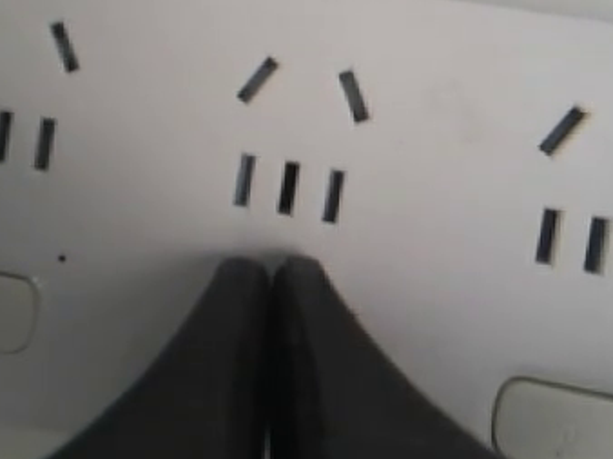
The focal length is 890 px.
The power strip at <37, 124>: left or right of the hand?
left
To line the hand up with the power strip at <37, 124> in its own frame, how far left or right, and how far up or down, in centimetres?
left by 3.2 centimetres / up by 3.0 centimetres
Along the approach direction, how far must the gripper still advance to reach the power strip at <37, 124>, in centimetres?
1.5 centimetres
